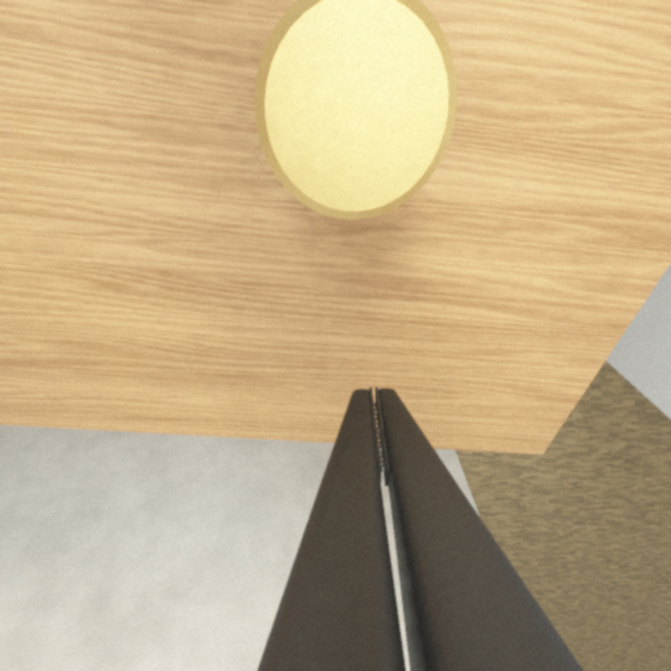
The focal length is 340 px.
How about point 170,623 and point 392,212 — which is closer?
point 392,212

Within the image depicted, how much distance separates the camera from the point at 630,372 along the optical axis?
55.7 centimetres

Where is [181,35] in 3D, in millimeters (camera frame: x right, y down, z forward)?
(-85, -166, 191)

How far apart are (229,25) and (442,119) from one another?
15.7 centimetres

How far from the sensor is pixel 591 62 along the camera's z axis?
20.0 cm

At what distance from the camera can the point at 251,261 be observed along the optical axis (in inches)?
10.36

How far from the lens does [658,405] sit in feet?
1.673

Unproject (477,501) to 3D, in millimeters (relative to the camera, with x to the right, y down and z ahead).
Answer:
(729, 852, 1770)

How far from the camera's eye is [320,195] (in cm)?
12.3

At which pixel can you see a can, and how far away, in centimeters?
(355, 103), 10.8 centimeters

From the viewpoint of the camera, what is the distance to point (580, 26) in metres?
0.192

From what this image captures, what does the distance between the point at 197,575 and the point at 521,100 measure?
58.1 cm

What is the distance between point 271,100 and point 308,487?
551 millimetres

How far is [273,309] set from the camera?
11.27 inches

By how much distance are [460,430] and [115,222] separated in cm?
36.7

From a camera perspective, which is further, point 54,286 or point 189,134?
point 54,286

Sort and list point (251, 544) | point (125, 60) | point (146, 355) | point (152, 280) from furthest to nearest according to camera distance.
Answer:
1. point (251, 544)
2. point (146, 355)
3. point (152, 280)
4. point (125, 60)

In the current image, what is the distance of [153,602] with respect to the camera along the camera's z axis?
1.350 feet
